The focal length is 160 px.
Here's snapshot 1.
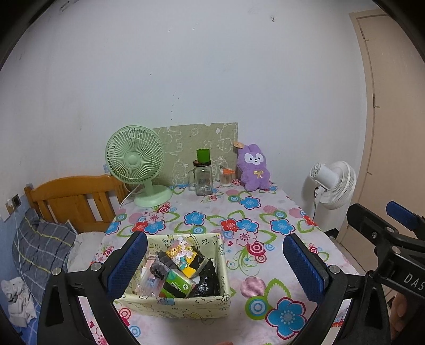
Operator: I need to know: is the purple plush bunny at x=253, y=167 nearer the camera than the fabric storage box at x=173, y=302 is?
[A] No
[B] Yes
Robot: [A] No
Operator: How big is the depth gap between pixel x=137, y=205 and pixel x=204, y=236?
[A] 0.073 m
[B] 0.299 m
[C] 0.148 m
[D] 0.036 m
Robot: [B] 0.299 m
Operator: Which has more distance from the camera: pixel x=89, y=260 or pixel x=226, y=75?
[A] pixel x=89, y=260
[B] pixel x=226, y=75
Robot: [B] pixel x=226, y=75
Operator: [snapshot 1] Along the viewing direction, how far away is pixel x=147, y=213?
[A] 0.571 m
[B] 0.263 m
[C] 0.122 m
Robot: [A] 0.571 m
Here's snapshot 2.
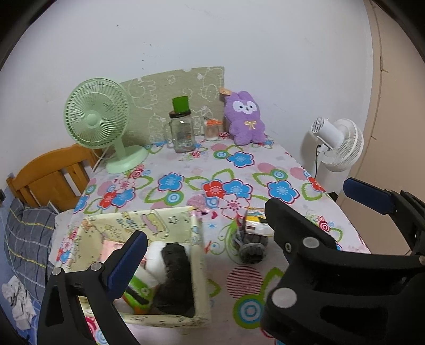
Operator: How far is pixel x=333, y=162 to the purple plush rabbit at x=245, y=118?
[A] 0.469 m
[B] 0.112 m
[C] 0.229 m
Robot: [A] 0.469 m
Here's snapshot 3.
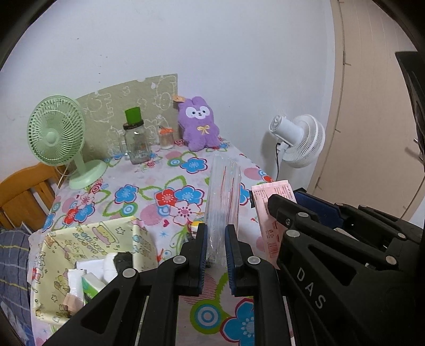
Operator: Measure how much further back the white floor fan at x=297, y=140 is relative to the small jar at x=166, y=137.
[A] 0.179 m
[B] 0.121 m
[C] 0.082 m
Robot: [B] 0.121 m
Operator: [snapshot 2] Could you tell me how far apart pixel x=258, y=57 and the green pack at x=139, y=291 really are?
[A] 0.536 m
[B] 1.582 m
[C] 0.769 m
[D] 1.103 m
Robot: [C] 0.769 m
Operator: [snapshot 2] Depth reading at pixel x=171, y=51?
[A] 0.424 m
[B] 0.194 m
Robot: [A] 0.424 m
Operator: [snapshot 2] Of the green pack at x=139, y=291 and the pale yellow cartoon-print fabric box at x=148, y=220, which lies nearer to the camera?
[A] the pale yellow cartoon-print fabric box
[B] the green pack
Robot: [B] the green pack
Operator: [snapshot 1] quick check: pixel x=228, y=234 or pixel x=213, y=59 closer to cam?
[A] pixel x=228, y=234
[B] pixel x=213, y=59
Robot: [A] pixel x=228, y=234
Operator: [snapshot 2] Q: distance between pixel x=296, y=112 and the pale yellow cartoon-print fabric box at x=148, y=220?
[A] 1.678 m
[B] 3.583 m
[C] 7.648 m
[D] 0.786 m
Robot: [D] 0.786 m
